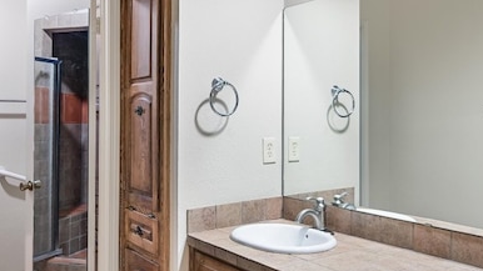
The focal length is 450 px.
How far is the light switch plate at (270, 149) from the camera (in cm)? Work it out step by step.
Endpoints: (269, 137), (269, 164)
Real size ≈ 13.7 cm
Size in pixels = 164 - 137 = 27 px
Distance from the camera = focal length × real size / size in pixels = 450 × 13.7 / 27 = 228.3 cm
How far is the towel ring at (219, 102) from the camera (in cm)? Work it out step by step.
Endpoints: (222, 78), (222, 117)
Real size ≈ 18.2 cm
Size in pixels = 117 - 78 = 39 px
Distance from the camera = focal length × real size / size in pixels = 450 × 18.2 / 39 = 210.0 cm
